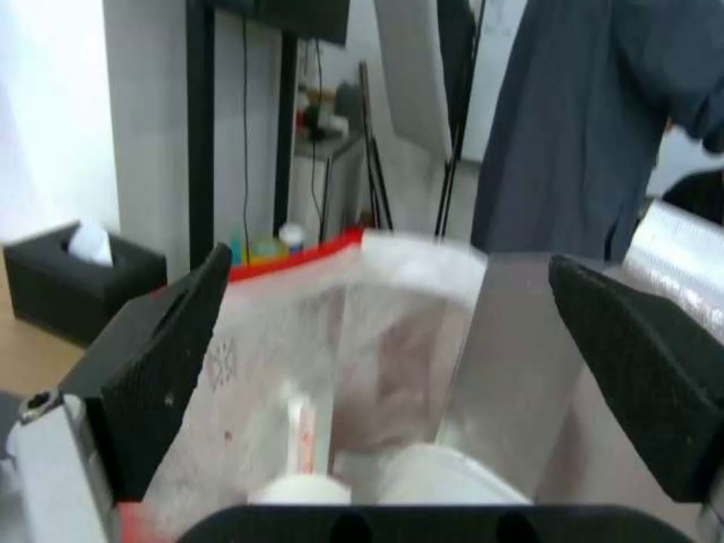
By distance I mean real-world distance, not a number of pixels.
**Question:** Tell me how far it is between the spot at pixel (20, 61) and the spot at pixel (576, 191). Tell me briefly.
**Answer:** Around 42.9 inches, point to point.

**Question:** Find the depth of the spot at pixel (20, 61). Answer in a sentence.
**Answer:** I'd estimate 26.0 inches.

**Question:** How far does the spot at pixel (576, 191) lie from the point of view of this shot? Tell me briefly.
**Answer:** Approximately 30.2 inches.

**Question:** how far away is the spot at pixel (231, 214) from the camera in this shot
Tell me briefly.
**Answer:** 39.9 inches, roughly.

**Question:** dist the spot at pixel (612, 206) to the spot at pixel (97, 291)? Tell me briefly.
**Answer:** Straight line: 37.3 inches.

**Question:** Length of the straight line joining the spot at pixel (324, 175) and the spot at pixel (400, 81)? Tell me briefly.
**Answer:** Just about 17.8 inches.

**Question:** Please report the distance between the lens and the spot at pixel (612, 206). Tell me briefly.
**Answer:** Roughly 29.9 inches from the viewpoint.

**Question:** please estimate depth for the spot at pixel (97, 291)
Answer in a sentence.
**Answer:** It's 20.9 inches away.

